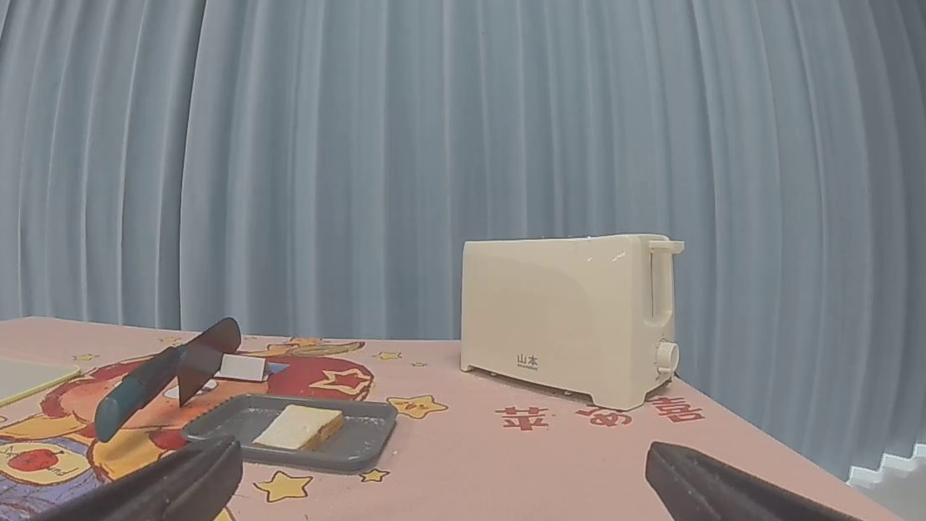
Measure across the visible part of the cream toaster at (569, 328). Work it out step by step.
Actual size ≈ 14.8 cm
Edges: (567, 391), (573, 238)
Size in pixels = √((573 - 567)² + (391 - 238)²) = 153 px
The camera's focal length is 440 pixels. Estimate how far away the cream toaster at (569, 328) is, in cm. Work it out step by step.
Depth = focal length · actual size / size in pixels = 440 · 14.8 / 153 = 42.6 cm
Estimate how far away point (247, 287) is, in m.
1.213
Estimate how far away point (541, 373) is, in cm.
42.5
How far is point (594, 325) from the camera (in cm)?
38.6
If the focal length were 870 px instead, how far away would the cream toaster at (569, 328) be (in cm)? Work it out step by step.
Depth = focal length · actual size / size in pixels = 870 · 14.8 / 153 = 84.2 cm
